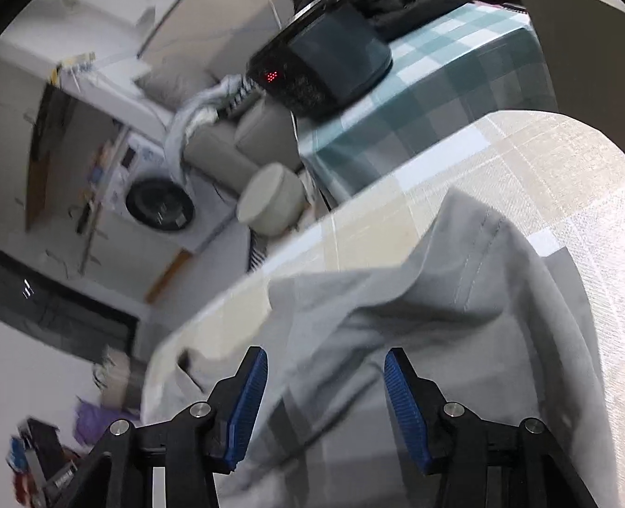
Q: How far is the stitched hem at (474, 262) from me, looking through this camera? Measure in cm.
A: Approximately 13.0 cm.
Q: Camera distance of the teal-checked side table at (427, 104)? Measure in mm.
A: Somewhere near 480 mm.
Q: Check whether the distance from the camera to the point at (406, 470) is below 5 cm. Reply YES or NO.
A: NO.
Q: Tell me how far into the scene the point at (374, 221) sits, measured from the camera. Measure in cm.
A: It's roughly 21.6 cm from the lens.
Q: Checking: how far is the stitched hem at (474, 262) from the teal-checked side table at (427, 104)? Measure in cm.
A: About 48.8 cm.
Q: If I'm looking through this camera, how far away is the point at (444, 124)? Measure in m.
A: Close to 0.506 m.
